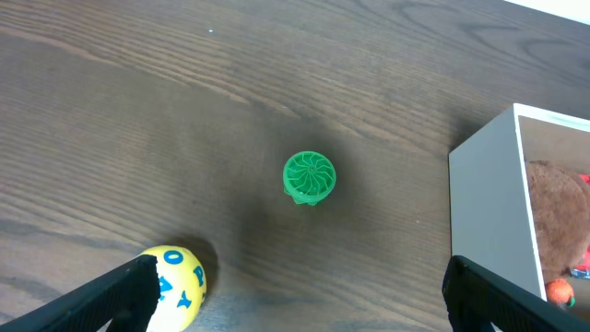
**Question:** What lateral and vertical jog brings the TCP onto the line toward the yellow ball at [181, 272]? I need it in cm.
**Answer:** 8.3 cm left, then 8.9 cm down.

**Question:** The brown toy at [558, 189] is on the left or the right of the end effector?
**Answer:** Right.

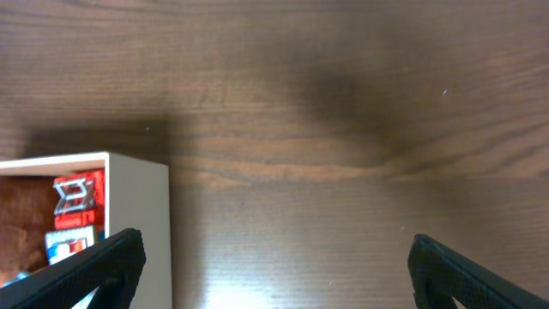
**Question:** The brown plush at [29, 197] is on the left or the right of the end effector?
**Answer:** Left.

